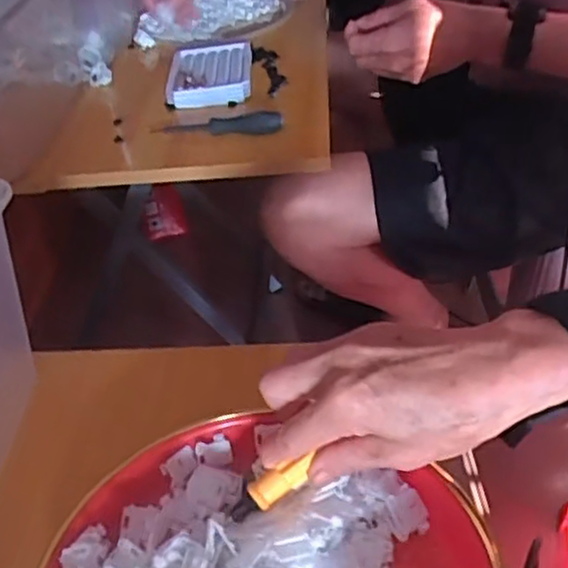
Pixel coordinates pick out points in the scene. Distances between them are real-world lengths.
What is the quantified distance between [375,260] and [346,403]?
1.710 feet

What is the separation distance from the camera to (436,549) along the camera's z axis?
1.130 ft

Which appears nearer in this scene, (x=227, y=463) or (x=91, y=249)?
(x=227, y=463)

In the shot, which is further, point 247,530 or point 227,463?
point 227,463

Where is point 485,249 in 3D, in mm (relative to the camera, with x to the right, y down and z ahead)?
(233, -40, 797)

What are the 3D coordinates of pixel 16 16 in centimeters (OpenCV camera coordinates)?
(-33.3, -33.3, 85.9)

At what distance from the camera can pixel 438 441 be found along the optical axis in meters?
0.310

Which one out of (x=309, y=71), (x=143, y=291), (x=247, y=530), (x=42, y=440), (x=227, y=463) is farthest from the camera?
(x=143, y=291)

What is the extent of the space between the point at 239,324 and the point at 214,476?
964 mm

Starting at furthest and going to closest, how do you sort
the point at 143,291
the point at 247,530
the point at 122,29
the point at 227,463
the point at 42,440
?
the point at 143,291, the point at 122,29, the point at 42,440, the point at 227,463, the point at 247,530

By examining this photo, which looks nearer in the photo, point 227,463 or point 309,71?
point 227,463

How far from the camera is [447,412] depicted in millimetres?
304

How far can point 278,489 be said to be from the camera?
0.350m

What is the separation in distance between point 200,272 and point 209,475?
101.0 cm

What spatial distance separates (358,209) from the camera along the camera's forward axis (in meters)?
0.726

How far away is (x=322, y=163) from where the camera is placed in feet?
2.264

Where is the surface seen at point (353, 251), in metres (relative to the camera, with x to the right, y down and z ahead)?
(0.080, -0.038, 0.797)

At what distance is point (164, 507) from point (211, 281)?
3.286 ft

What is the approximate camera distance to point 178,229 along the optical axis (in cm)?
139.2

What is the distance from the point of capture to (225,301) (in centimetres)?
134.6

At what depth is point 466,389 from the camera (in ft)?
0.999

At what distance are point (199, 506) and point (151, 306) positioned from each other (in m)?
0.918

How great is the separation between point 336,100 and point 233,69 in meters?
0.280
